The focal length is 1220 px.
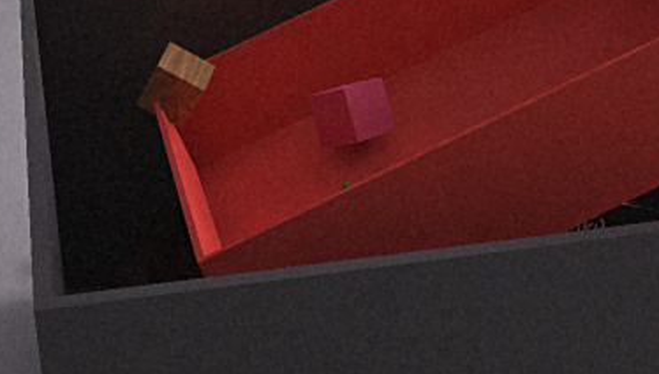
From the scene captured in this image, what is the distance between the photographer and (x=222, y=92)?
67.2 centimetres

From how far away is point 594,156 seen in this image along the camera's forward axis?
1.598 ft

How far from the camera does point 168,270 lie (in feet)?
2.13

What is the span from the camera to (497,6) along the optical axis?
2.259 ft

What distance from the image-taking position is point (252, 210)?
2.016ft

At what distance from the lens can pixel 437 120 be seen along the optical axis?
0.62 meters

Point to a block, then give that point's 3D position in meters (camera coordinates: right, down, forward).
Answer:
(177,85), at (-0.080, -0.053, 0.631)

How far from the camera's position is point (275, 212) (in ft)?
1.98
